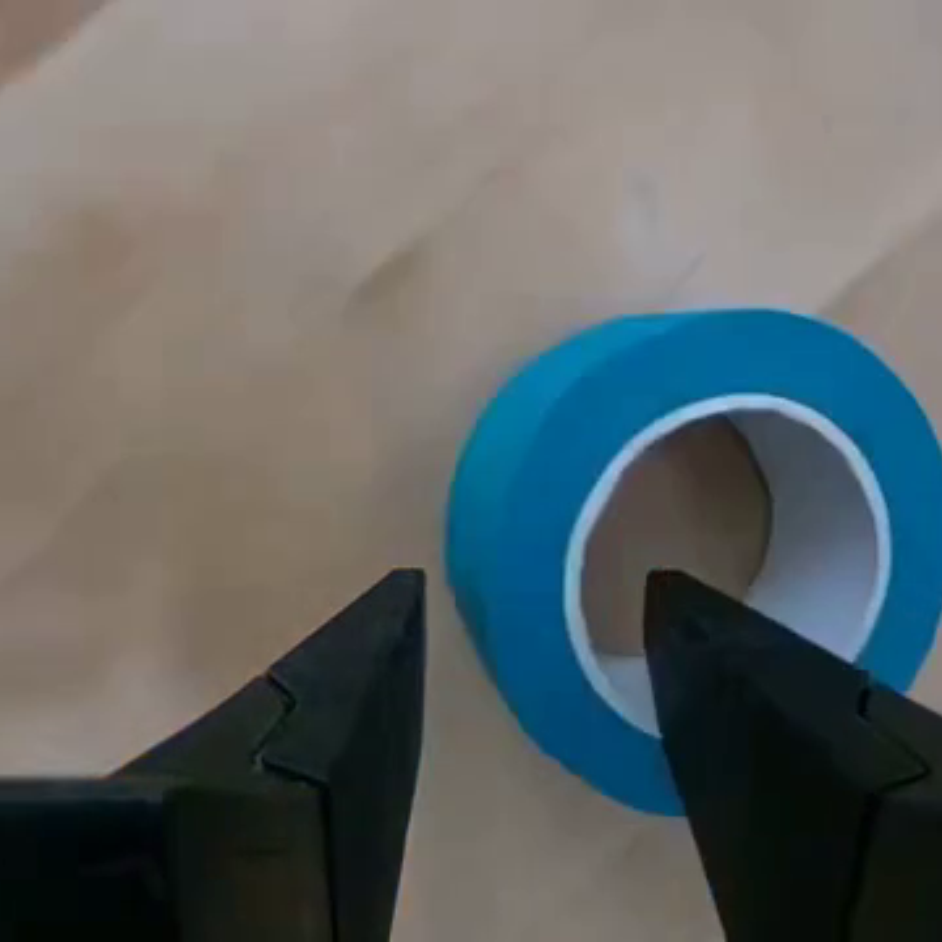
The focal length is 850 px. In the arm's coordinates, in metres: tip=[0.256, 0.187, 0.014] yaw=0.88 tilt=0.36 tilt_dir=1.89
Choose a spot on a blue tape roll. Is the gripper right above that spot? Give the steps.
Blue tape roll: pixel (765, 367)
Where the gripper would land: (540, 626)
Offset right in the image ≈ 0.024 m
Offset up in the image ≈ 0.033 m
Image right, in the arm's axes = (cos(yaw), sin(yaw)) = (cos(0.88), sin(0.88)) = (0.637, 0.771)
Image up, in the arm's axes = (-sin(yaw), cos(yaw)) = (-0.771, 0.637)
Move = offset right * image right + offset up * image up = 0.024 * (0.637, 0.771) + 0.033 * (-0.771, 0.637) = (-0.010, 0.040) m
Target = tip + move = (0.256, 0.187) + (-0.010, 0.040) = (0.246, 0.227) m
Distance to move = sqrt((-0.010)^2 + 0.040^2) = 0.041 m
Lined up (within 0.02 m)? 0.041 >= 0.02, so no
